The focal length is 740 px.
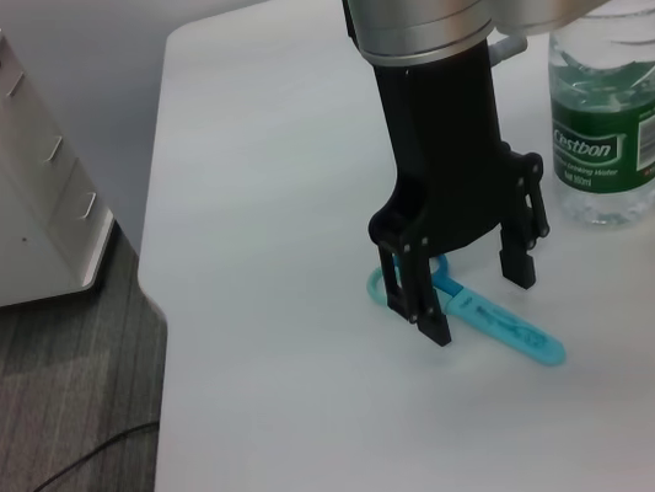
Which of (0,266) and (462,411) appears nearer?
(462,411)

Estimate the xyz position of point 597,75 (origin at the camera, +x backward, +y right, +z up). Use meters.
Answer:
(-0.367, 0.133, 0.084)

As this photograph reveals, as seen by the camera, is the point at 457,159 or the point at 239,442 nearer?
the point at 457,159

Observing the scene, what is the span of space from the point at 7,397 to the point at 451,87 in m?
1.486

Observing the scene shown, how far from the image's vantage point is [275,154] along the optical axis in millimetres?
570

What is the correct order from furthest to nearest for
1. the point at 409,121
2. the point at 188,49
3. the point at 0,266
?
the point at 0,266, the point at 188,49, the point at 409,121

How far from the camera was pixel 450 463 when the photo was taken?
343 mm

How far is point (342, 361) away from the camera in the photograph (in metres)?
0.404

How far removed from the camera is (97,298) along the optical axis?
1.722m

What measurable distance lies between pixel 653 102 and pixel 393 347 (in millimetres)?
182

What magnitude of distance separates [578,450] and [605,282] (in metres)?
0.106

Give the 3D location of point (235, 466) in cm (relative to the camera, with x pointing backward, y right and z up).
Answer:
(-37.2, -4.6, -11.0)

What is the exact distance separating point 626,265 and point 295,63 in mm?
369

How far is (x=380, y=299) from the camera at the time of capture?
0.429 m

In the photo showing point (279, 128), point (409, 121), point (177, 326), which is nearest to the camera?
point (409, 121)

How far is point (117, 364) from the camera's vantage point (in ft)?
5.075

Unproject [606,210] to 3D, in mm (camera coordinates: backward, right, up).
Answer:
(-418, 158, 20)

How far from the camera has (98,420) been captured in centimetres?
144.4

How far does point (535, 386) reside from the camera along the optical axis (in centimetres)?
36.2

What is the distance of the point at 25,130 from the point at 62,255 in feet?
0.893

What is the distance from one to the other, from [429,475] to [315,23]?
0.495m

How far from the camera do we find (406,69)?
11.31 inches

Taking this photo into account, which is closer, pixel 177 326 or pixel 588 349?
pixel 588 349
